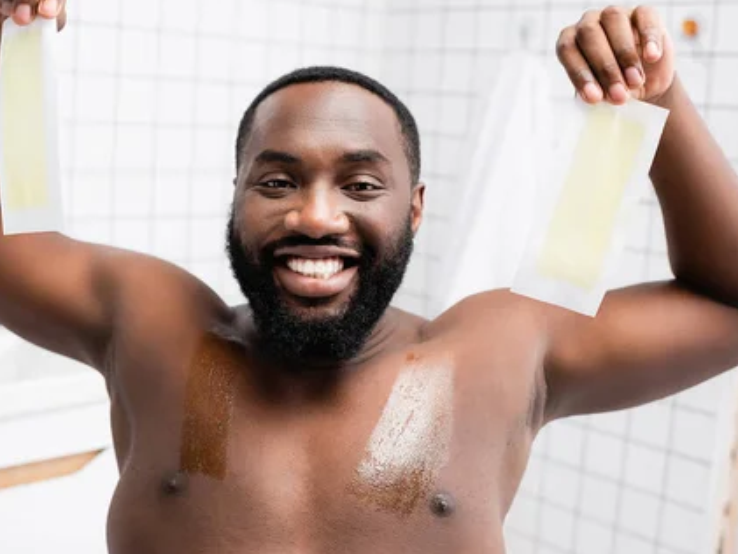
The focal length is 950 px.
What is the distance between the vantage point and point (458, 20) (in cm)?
256

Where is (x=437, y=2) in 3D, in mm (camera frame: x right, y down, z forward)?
(188, -758, 2630)

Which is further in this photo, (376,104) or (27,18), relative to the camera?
(376,104)

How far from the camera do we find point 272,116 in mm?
1085

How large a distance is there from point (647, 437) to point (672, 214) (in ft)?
3.84

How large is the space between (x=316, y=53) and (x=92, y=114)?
734mm

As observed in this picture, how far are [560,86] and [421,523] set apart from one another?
5.02ft

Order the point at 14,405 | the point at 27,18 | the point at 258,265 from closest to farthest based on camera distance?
the point at 27,18
the point at 258,265
the point at 14,405

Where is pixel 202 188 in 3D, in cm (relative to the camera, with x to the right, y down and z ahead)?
(-44, -23, 246)

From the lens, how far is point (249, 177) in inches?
42.4

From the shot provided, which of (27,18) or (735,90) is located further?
(735,90)

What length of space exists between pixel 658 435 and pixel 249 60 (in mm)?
1376

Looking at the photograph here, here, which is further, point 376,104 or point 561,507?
point 561,507

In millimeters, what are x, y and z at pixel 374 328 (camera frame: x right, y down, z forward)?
(6, 63, 1151)

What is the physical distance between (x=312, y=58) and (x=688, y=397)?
1343 millimetres

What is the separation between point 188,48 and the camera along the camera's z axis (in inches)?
92.6

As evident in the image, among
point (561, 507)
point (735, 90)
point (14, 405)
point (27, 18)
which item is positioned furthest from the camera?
point (561, 507)

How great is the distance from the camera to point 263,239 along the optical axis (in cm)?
104

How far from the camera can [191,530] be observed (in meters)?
1.01

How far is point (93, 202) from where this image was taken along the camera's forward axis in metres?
2.23

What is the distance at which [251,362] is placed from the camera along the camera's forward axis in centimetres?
110

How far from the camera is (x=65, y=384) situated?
1.66m

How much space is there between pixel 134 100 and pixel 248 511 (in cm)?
149
